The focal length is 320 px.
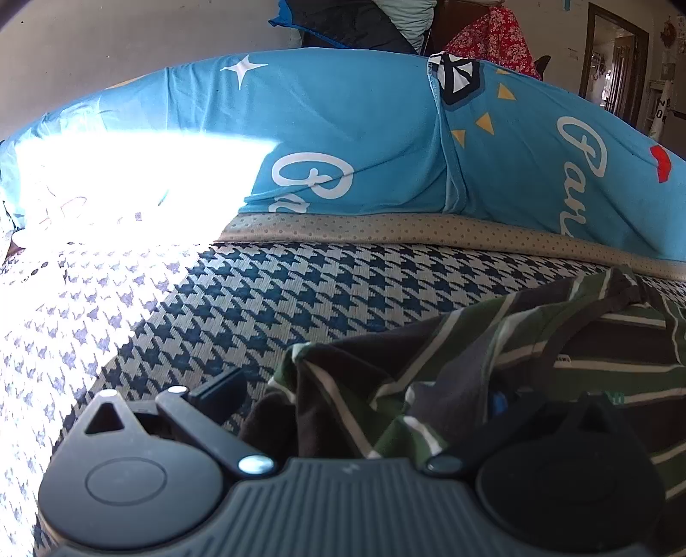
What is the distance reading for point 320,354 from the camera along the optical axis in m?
0.143

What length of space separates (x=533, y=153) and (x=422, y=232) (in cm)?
15.1

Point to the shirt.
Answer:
(472, 364)

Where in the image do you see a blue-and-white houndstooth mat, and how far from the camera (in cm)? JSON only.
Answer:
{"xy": [300, 300], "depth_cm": 22.5}

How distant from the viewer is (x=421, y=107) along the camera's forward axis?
25.3 cm

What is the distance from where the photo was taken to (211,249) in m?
0.268

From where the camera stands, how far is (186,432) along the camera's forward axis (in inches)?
2.82

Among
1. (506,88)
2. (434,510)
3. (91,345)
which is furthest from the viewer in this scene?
(506,88)

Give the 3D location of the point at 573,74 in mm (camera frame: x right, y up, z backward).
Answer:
(2457, 2443, -2230)

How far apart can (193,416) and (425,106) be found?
294 mm

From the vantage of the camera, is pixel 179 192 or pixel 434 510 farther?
pixel 179 192

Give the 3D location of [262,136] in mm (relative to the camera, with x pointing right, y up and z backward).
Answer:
(-83, 150, -267)

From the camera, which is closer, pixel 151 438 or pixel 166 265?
pixel 151 438

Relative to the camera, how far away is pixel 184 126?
0.257m

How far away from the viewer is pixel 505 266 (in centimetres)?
26.4

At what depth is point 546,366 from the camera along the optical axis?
0.548 feet

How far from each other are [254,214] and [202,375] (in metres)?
0.162

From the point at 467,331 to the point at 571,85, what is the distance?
13.069ft

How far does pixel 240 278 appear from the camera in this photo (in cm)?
24.0
